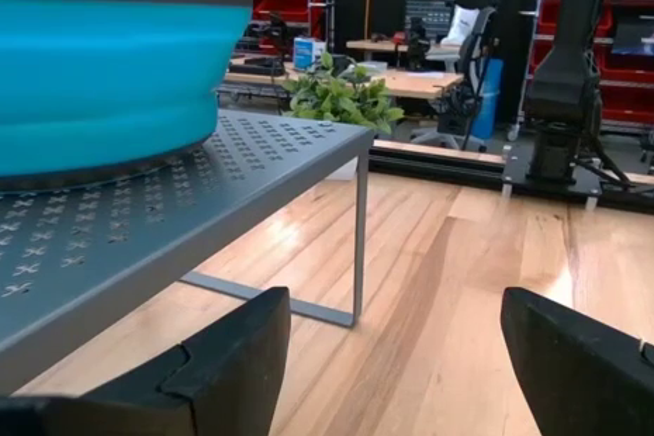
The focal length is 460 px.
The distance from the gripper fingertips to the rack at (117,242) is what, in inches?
Distance is 3.6 in.
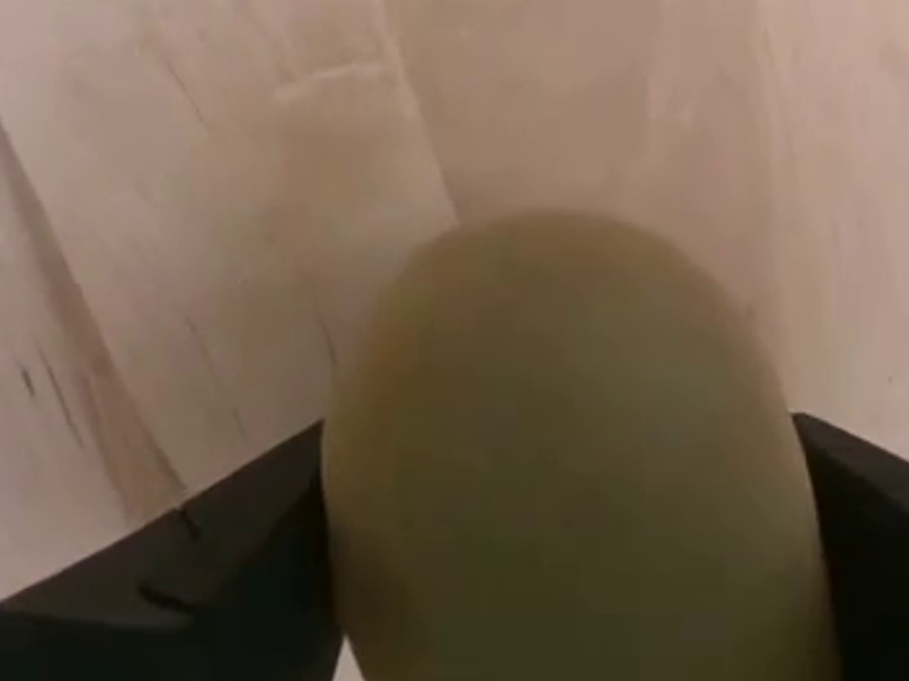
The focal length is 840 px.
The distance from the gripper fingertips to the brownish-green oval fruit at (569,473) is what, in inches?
Distance is 1.4 in.
